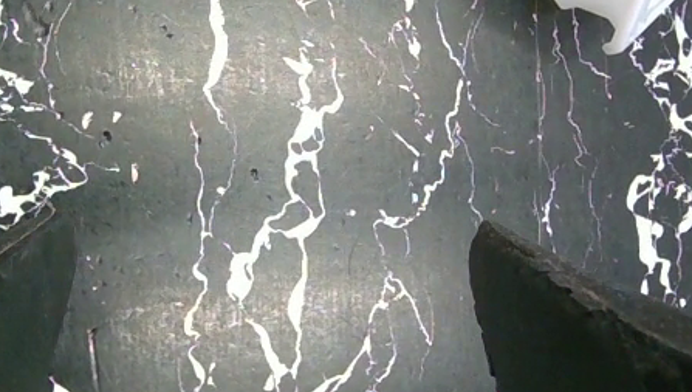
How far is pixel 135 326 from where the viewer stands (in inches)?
10.81

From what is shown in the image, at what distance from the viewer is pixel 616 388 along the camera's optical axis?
0.295ft

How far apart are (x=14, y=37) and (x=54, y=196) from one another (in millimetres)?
65

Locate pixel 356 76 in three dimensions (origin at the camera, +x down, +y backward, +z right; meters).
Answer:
(-0.054, -0.304, 0.004)

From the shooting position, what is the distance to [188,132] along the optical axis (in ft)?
0.908

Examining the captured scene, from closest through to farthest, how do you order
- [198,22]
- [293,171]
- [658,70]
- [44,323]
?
[44,323], [198,22], [293,171], [658,70]

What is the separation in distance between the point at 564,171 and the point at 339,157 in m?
0.122

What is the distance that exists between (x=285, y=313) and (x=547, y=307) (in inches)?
7.89

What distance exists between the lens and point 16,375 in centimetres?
11.4

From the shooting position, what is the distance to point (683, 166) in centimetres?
37.8

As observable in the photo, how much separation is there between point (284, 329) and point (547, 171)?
0.502 feet

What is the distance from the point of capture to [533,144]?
1.121 feet

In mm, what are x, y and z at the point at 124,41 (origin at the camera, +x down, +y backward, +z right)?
(-64, -264, -91)

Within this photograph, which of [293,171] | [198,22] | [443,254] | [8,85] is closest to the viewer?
[8,85]

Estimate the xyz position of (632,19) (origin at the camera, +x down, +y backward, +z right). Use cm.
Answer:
(-7.7, -29.9, 12.4)

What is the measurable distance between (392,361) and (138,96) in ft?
0.547

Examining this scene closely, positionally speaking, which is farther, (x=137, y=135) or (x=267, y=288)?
(x=267, y=288)

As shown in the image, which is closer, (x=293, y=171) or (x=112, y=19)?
(x=112, y=19)

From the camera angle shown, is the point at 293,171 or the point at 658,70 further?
the point at 658,70

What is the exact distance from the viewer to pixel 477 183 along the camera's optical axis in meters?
0.331

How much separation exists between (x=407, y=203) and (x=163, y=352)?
12.8 cm

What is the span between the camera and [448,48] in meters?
0.320

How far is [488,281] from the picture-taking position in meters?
0.140
